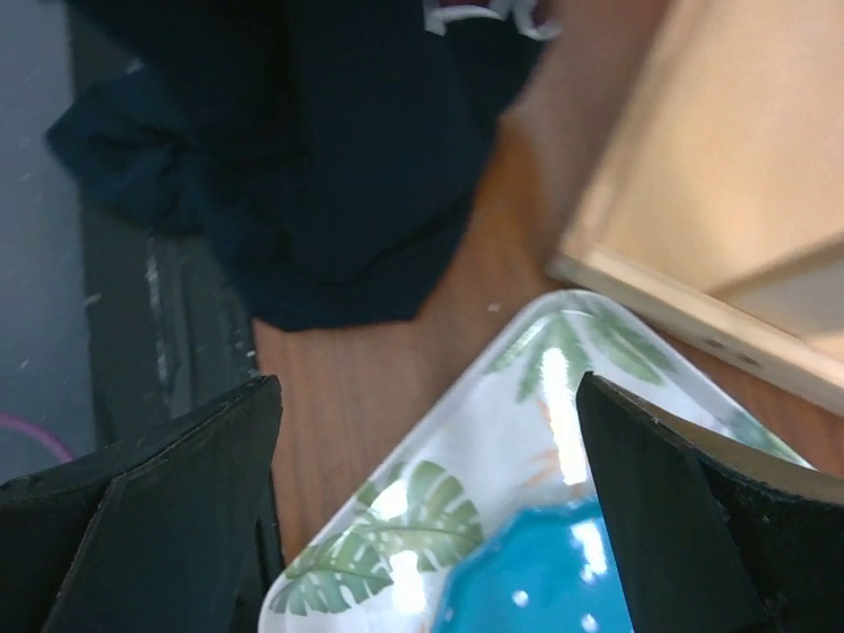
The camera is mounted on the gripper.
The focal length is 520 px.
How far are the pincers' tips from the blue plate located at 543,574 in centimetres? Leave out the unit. 21
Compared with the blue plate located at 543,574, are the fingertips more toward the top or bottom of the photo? Top
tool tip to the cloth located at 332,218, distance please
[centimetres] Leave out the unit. 19
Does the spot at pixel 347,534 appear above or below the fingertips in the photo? Below
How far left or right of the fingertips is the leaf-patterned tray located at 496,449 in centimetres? right 4
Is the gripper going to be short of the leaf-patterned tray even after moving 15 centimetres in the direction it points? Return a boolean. False
